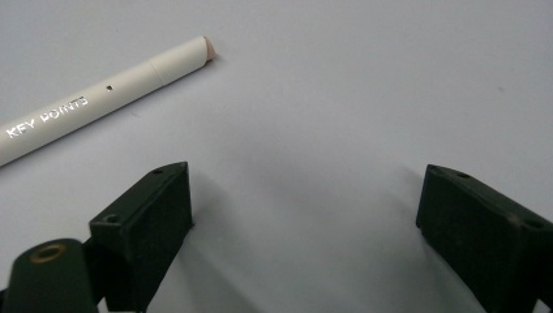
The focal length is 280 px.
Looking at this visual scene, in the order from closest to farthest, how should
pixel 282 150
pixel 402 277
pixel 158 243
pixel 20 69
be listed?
pixel 158 243 → pixel 402 277 → pixel 282 150 → pixel 20 69

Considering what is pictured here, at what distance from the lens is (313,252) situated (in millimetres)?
97

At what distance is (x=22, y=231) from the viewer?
0.100m

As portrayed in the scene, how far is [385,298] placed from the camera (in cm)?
9.1

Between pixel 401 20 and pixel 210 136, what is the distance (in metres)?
0.122

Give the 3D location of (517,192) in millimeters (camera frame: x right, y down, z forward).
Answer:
(92, 14, 108)

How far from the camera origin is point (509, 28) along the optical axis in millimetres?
151

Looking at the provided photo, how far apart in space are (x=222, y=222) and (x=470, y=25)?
0.164m

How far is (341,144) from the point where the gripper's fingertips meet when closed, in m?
0.022

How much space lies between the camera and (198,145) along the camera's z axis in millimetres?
117

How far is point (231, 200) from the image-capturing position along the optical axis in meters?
0.106

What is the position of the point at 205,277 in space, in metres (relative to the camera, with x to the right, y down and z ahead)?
(-0.023, 0.040, 0.094)

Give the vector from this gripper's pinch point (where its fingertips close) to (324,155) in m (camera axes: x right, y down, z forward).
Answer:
(0.011, -0.007, 0.002)

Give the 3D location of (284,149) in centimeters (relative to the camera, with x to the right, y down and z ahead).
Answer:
(0.4, -0.3, 11.6)

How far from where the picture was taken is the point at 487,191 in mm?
69

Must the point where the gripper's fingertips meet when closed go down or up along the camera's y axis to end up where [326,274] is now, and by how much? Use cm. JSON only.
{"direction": "down", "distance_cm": 3.3}

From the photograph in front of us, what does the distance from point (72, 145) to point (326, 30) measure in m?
0.132

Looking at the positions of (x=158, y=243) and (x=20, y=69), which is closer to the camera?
(x=158, y=243)

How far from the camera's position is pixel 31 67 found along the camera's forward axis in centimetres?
13.7

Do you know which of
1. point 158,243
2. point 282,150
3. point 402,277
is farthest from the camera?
point 282,150

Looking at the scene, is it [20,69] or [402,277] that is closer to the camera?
[402,277]

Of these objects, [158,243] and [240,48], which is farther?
[240,48]

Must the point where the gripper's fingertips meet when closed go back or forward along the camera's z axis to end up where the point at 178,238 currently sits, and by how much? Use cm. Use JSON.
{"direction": "back", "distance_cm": 3.1}

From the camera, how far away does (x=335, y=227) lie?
10.1 cm

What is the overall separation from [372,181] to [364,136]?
0.068 ft

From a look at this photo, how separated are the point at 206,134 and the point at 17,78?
98 mm
